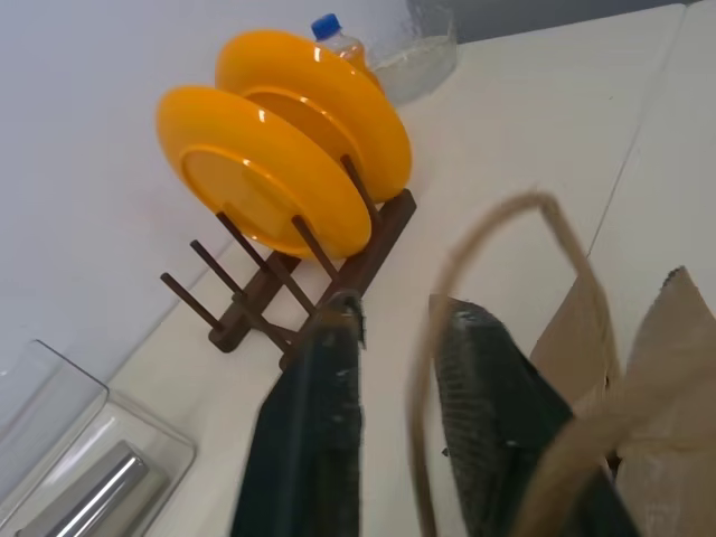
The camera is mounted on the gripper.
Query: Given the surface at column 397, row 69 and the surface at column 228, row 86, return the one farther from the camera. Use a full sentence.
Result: When the surface at column 397, row 69 and the surface at column 228, row 86 are compared by camera distance, the farther is the surface at column 397, row 69.
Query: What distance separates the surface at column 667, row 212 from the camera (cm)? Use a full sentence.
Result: The surface at column 667, row 212 is at a depth of 31.6 cm.
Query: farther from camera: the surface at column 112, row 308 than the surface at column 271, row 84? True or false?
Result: true
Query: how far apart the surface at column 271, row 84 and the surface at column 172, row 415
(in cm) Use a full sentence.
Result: The segment joining the surface at column 271, row 84 and the surface at column 172, row 415 has a length of 28.4 cm.
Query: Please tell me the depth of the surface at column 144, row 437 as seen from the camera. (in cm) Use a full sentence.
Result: Along the camera's viewing axis, the surface at column 144, row 437 is 36.4 cm out.
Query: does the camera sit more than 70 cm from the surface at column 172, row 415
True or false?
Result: false
